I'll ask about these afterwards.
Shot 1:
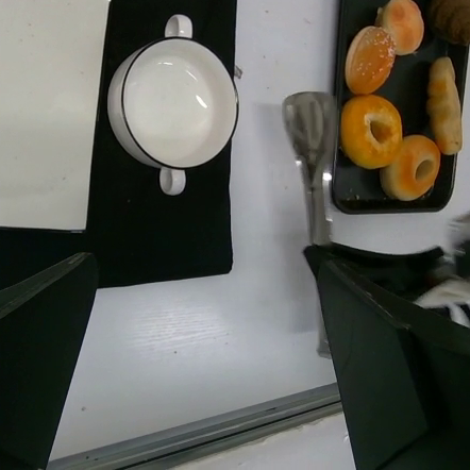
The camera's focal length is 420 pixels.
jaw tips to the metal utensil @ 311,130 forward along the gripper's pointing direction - 24.9 centimeters
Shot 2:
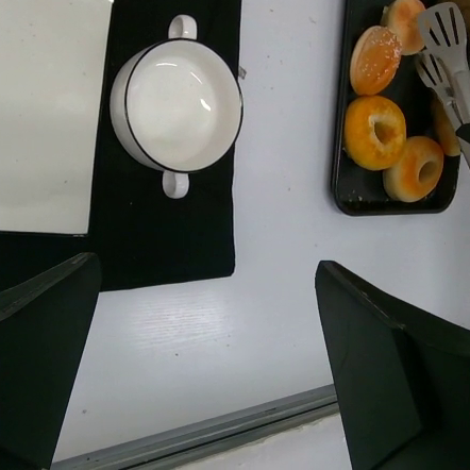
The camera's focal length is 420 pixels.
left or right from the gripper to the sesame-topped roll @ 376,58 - Right
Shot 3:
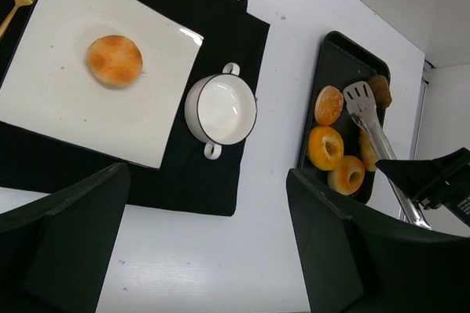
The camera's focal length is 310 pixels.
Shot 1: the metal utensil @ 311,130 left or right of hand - Right
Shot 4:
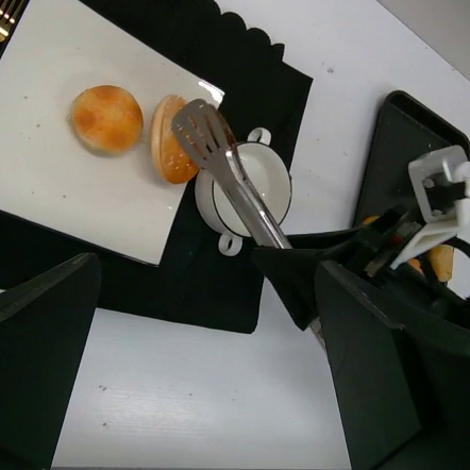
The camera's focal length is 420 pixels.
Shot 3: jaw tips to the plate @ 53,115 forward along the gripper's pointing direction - 17.6 centimeters
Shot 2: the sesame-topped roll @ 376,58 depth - 45.4 centimeters
